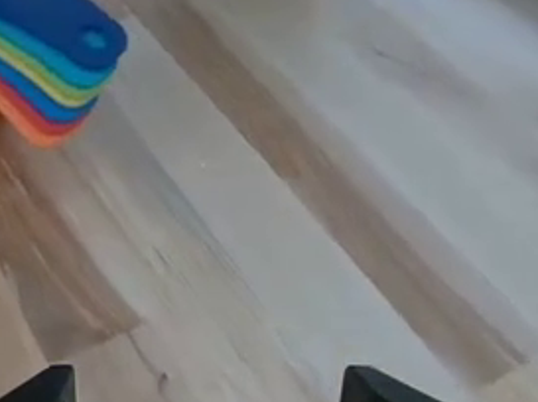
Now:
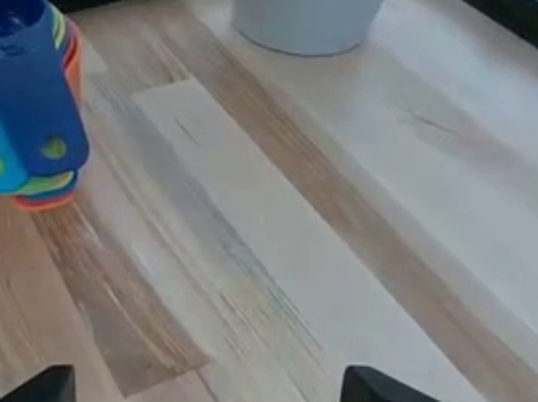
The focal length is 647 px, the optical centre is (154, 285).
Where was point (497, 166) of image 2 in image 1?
[456, 101]
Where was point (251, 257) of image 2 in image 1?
[189, 209]
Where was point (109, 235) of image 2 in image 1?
[38, 191]
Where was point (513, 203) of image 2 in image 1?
[471, 141]
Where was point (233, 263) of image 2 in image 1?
[170, 216]
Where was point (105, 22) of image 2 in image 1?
out of view
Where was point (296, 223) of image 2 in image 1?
[239, 171]
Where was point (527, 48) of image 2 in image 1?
out of view
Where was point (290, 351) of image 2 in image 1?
[228, 309]
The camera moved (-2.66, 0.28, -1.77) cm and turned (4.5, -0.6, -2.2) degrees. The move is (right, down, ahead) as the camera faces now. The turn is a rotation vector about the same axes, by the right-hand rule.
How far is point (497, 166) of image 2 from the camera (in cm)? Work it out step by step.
In image 1: (456, 101)
Lens distortion: small
Without the rotation = (456, 101) rotated by (-4.5, 0.6, 2.2) degrees = (464, 166)
Disparity in x = 464 - 497 = -33 px
Pixels from centre = 464 - 154 = 310 px
Depth = (focal length · move right - pixels from centre · move ahead) / disparity = (647 · (-2.66) - 310 · (-1.77)) / (-33) = (-1721.02 - (-548.7)) / (-33) = -1172.32 / (-33) = 35.5 cm
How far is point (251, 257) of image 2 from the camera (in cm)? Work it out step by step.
In image 1: (189, 209)
Lens distortion: small
Without the rotation = (189, 209) rotated by (-4.5, 0.6, 2.2) degrees = (197, 262)
Disparity in x = 197 - 251 = -54 px
Pixels from centre = 197 - 154 = 43 px
Depth = (focal length · move right - pixels from centre · move ahead) / disparity = (647 · (-2.66) - 43 · (-1.77)) / (-54) = (-1721.02 - (-76.11)) / (-54) = -1644.91 / (-54) = 30.5 cm
